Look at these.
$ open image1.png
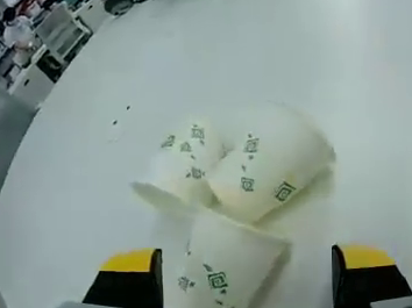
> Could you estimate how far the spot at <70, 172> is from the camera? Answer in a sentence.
The range from the camera to the spot at <70, 172> is 15.9 in.
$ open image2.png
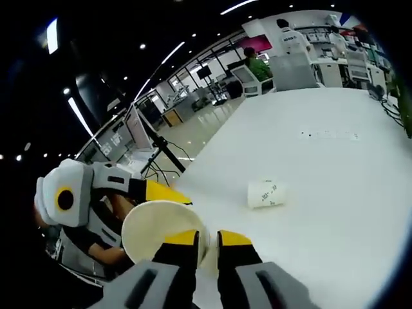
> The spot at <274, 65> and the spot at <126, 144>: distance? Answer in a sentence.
The vector from the spot at <274, 65> to the spot at <126, 144> has a length of 233.2 in.
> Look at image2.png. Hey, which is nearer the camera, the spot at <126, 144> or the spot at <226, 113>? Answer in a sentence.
For the spot at <126, 144> versus the spot at <226, 113>, closer to the camera is the spot at <226, 113>.
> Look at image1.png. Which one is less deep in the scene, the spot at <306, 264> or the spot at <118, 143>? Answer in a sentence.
The spot at <306, 264> and the spot at <118, 143> differ in depth, and the closer of them is the spot at <306, 264>.
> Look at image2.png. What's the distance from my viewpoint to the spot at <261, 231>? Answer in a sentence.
Along the camera's viewing axis, the spot at <261, 231> is 10.4 in out.
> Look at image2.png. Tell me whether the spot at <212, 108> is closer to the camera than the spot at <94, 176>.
No.
